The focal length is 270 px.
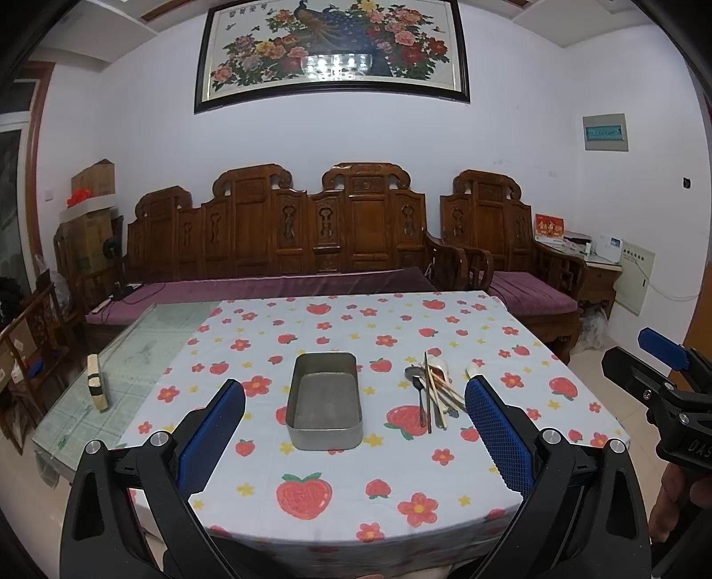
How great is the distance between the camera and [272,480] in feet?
1.096

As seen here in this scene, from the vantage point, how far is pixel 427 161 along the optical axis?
148.6 cm

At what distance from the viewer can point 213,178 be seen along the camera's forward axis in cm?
145.6

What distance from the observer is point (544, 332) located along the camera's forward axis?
3.720 ft

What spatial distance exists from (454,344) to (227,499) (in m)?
0.612

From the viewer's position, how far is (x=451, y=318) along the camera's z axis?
2.649 feet

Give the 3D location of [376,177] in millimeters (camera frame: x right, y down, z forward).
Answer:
(122, -739, 1494)

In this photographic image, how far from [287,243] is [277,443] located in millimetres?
1313

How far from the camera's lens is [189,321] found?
79.9 cm

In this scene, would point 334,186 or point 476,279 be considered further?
point 334,186

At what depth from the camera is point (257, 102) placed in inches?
50.66

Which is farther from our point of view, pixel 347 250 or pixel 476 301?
pixel 347 250

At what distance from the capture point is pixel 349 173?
147.7 cm

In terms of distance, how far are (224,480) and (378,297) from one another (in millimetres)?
755

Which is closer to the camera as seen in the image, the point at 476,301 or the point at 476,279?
the point at 476,301

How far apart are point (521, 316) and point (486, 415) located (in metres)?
1.226

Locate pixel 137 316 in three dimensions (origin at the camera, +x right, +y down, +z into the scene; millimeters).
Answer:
(-1088, 68, 1047)
